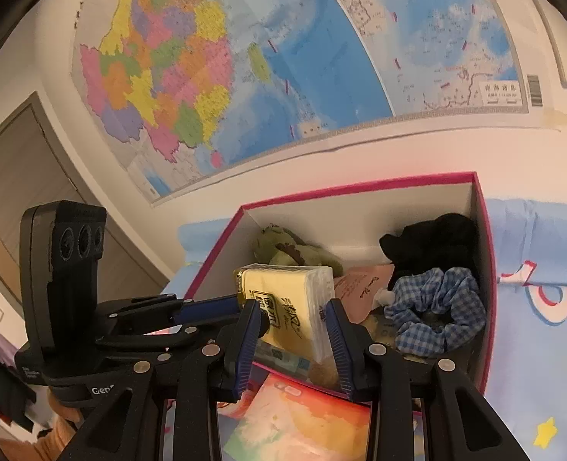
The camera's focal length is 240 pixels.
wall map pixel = x=253, y=71
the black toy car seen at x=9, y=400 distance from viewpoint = not in frame
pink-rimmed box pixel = x=487, y=244
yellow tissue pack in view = yes
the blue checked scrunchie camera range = 14cm
